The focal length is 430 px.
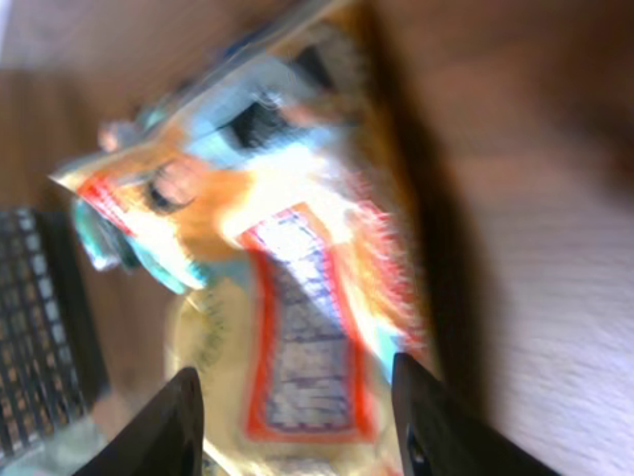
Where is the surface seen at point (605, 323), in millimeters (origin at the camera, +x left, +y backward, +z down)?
(-77, -121, 23)

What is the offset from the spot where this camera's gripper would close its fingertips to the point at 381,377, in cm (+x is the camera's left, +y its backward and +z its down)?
(-3.1, -6.7, 1.7)

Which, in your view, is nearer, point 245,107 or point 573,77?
point 573,77

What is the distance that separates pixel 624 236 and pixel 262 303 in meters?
0.128

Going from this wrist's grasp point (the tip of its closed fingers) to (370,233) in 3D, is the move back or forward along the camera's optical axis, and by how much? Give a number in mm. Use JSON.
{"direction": "forward", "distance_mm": 51}

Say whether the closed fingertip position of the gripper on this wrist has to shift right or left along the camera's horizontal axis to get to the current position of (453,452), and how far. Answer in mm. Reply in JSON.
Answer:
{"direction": "right", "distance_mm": 27}

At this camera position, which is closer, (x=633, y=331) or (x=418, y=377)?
(x=418, y=377)

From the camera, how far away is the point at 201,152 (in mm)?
171

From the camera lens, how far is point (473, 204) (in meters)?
0.140

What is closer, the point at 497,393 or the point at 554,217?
the point at 554,217

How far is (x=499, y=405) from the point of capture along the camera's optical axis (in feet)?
0.494

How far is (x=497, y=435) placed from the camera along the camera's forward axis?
6.4cm

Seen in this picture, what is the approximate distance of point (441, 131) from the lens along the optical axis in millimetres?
141

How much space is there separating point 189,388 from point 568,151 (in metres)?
0.110

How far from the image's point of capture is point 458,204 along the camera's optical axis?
143mm

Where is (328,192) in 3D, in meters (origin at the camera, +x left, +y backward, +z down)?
(-0.004, -0.150, -0.016)

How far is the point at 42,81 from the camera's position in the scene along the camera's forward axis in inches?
20.47

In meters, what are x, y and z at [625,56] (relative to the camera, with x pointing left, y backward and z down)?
(-0.071, -0.104, -0.042)

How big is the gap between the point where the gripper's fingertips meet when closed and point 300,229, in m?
0.080

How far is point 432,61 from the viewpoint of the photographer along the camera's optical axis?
0.450ft

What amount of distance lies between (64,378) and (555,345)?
2.268 ft

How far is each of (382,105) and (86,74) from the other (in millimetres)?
350

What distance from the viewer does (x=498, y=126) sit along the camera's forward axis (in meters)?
0.128

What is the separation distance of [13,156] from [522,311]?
3.428 feet

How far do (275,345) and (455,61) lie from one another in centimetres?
12.4

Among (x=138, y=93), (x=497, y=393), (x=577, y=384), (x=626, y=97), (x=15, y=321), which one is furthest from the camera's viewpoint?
(x=15, y=321)

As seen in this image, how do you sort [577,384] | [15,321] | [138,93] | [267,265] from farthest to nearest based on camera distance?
[15,321] → [138,93] → [267,265] → [577,384]
